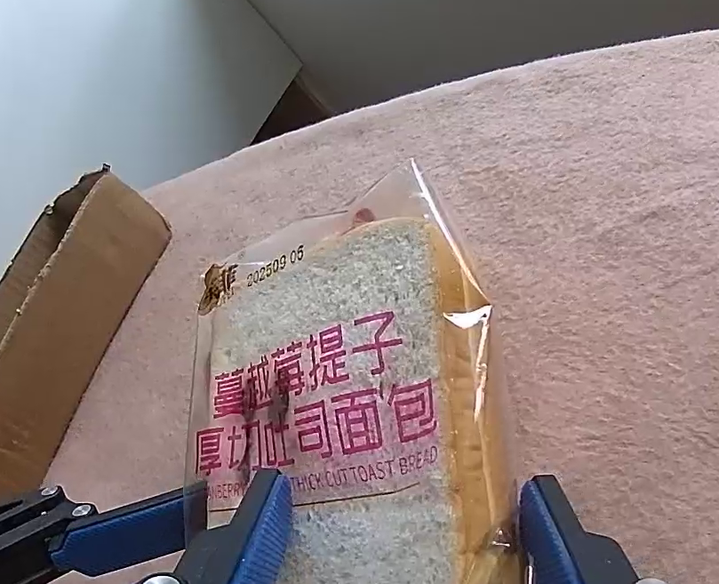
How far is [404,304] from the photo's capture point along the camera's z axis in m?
0.121

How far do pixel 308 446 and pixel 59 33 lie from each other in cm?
61.8

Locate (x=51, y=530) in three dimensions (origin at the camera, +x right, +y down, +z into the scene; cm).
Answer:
(-9.8, 7.1, 14.0)

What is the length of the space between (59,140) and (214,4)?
1.014 feet

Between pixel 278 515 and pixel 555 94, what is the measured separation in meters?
0.185

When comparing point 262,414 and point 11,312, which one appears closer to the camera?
point 262,414

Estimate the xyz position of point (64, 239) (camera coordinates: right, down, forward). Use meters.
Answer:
(-0.171, -0.034, 0.285)

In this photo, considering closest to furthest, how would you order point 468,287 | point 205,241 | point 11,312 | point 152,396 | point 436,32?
1. point 468,287
2. point 152,396
3. point 205,241
4. point 11,312
5. point 436,32

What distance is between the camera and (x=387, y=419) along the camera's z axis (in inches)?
4.37

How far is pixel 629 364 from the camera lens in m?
0.124

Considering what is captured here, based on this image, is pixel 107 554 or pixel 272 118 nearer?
pixel 107 554

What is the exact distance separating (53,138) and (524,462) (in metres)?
0.583

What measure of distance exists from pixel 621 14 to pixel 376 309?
0.621 meters

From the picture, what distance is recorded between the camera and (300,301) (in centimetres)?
13.7

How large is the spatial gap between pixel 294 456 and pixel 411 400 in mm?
32

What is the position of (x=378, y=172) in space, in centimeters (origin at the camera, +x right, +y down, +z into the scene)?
(0.8, -5.3, 23.9)

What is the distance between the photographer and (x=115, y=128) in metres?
0.575

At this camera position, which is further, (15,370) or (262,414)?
(15,370)

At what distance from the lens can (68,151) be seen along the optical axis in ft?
1.741

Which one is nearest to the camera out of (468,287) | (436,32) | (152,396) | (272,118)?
(468,287)

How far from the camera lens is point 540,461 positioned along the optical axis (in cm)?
12.4

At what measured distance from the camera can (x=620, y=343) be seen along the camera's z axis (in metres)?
0.129

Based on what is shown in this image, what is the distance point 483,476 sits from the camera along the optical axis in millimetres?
101
